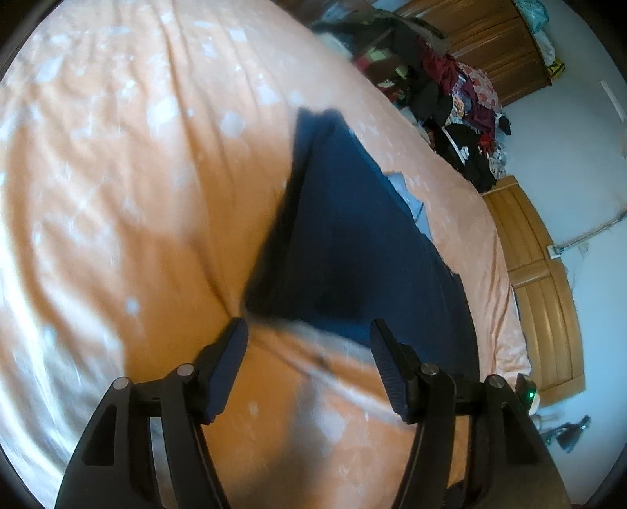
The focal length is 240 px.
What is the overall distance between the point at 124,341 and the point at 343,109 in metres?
0.45

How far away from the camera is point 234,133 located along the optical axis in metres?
0.18

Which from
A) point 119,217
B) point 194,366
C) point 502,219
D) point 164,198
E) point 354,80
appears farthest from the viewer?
point 502,219

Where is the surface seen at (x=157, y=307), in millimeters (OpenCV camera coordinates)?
(-75, 22, 98)

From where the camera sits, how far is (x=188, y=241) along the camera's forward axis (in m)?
0.12

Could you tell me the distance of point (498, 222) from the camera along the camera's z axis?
119.2 centimetres

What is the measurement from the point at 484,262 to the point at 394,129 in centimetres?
63.8

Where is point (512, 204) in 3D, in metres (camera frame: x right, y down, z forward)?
(1.330, -0.379, 1.151)

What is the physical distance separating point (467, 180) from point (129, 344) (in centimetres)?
161.3

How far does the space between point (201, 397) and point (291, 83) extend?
372mm

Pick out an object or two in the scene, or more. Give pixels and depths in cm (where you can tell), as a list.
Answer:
- folded navy garment [352, 227]
- orange bedspread [117, 195]: 9.6 cm

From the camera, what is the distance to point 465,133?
3.953 ft

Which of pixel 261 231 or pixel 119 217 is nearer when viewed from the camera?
pixel 119 217

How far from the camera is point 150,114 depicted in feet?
0.39

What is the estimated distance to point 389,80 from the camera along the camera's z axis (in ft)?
3.85

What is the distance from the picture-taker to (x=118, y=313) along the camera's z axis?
0.270 feet

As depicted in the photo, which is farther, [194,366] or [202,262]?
[202,262]

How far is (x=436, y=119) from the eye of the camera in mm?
1181
